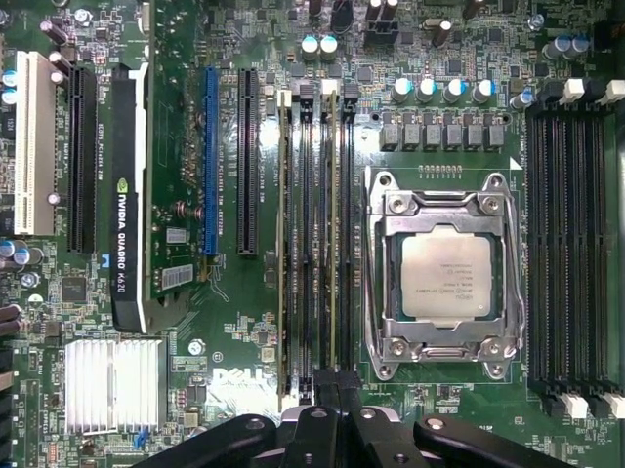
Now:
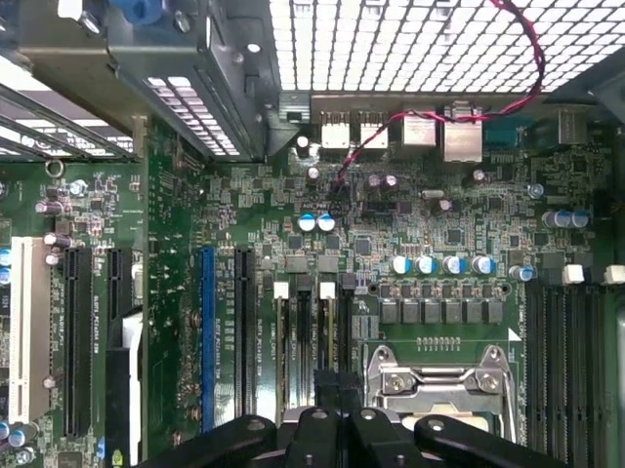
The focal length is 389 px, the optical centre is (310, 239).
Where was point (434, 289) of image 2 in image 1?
[435, 117]
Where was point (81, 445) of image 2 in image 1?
[85, 270]
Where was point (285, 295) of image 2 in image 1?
[288, 104]
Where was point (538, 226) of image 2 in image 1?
[538, 58]
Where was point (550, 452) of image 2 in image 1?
[551, 278]
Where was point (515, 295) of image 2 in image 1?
[515, 125]
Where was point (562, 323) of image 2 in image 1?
[563, 148]
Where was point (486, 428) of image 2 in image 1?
[489, 247]
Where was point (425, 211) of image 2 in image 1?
[426, 41]
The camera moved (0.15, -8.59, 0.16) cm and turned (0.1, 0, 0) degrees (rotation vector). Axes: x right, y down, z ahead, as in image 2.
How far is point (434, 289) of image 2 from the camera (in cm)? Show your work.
Same point in image 1: (435, 117)
Lens distortion: small
With the camera's turn undone = (435, 117) rotated by (-0.1, 0, 0) degrees = (435, 118)
Shift in y = 118 − 289 = -171 px
Pixels from centre = 118 − 239 = -121 px
Depth = (focal length × move down − pixels from centre × move ahead) ÷ shift = (389 × (-8.59) − (-121) × 0.16) ÷ (-171) = (-3341.51 − (-19.36)) ÷ (-171) = -3322.15 ÷ (-171) = 19.4 cm
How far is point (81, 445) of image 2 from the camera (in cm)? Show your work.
Same point in image 1: (85, 270)
Lens distortion: small
With the camera's turn undone = (85, 270) rotated by (-0.1, 0, 0) degrees = (85, 271)
Shift in y = 271 − 445 = -174 px
Pixels from centre = 271 − 239 = 32 px
Depth = (focal length × move down − pixels from centre × move ahead) ÷ shift = (389 × (-8.59) − 32 × 0.16) ÷ (-174) = (-3341.51 − 5.12) ÷ (-174) = -3346.63 ÷ (-174) = 19.2 cm
